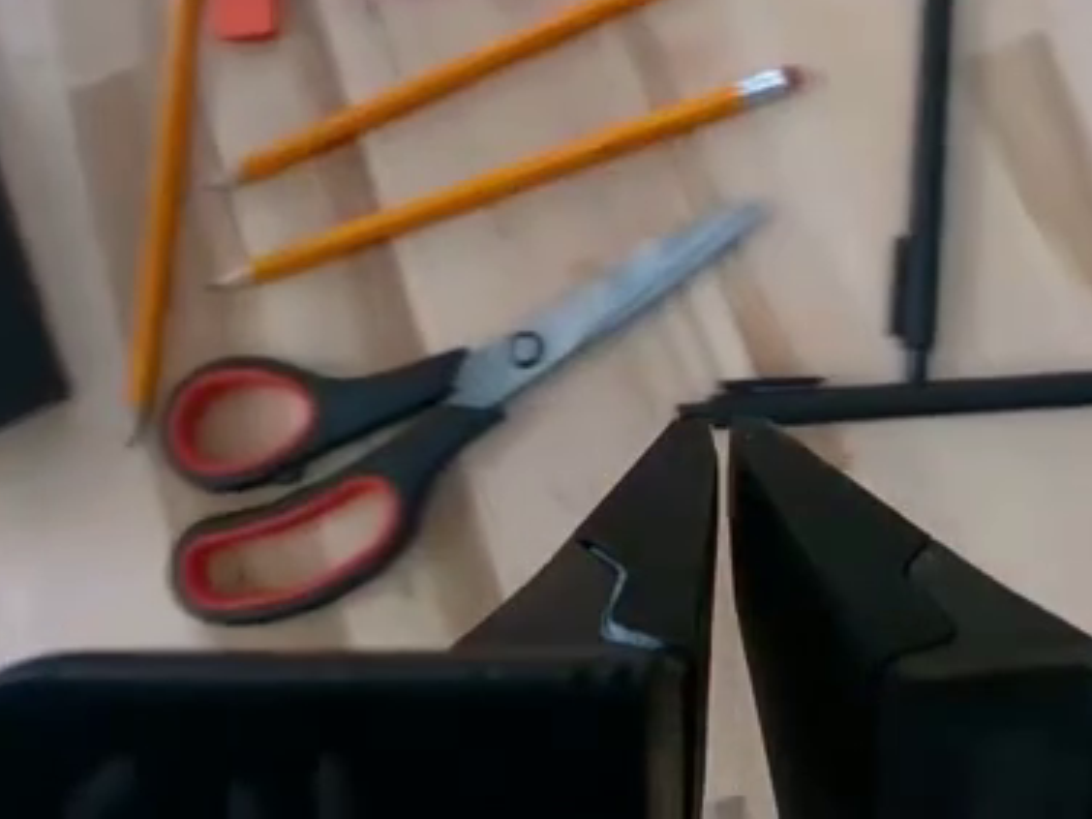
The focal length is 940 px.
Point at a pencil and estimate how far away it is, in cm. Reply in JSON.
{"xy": [765, 88], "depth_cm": 28.4}
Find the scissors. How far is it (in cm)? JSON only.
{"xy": [454, 387], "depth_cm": 26.8}
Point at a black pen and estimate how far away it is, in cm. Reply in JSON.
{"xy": [919, 248], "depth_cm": 27.0}
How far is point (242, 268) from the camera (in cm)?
28.0
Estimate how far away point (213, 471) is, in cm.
26.3
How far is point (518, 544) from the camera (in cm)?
26.0
